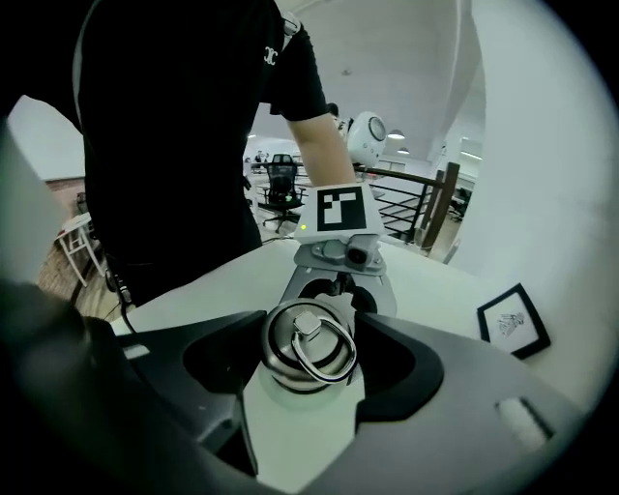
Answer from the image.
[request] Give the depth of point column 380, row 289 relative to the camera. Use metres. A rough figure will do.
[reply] 0.13 metres
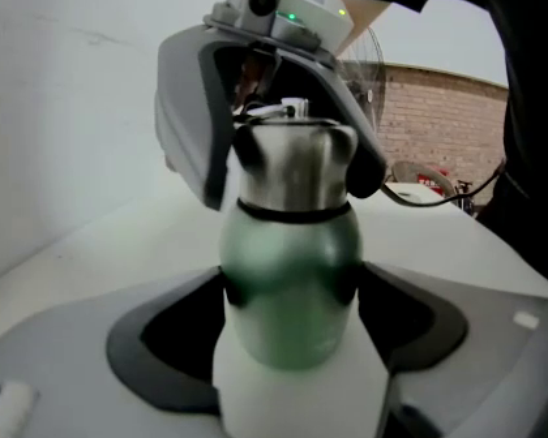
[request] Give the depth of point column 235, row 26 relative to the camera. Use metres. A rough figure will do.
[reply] 0.08 metres
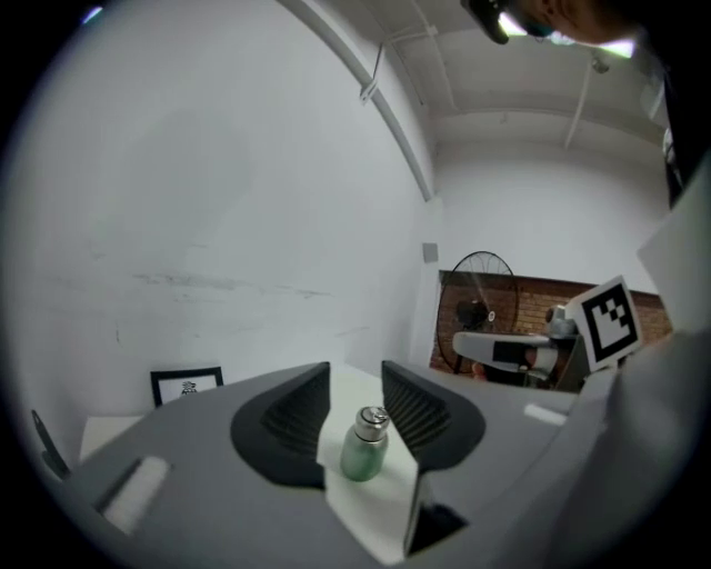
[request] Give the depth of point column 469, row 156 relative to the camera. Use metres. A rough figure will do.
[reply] 1.40 metres
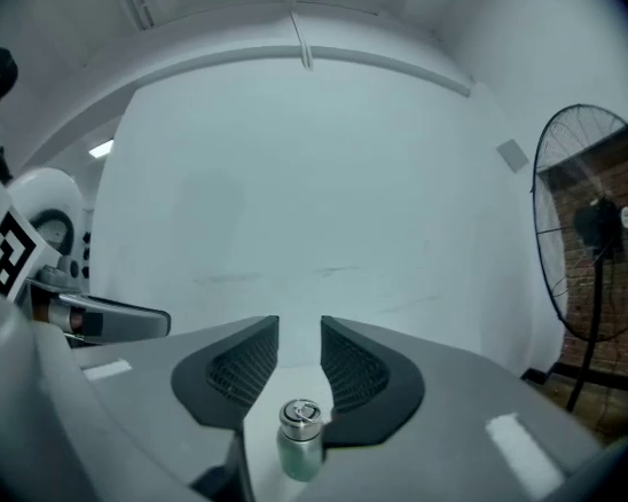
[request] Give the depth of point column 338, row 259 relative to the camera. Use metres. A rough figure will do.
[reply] 0.51 metres
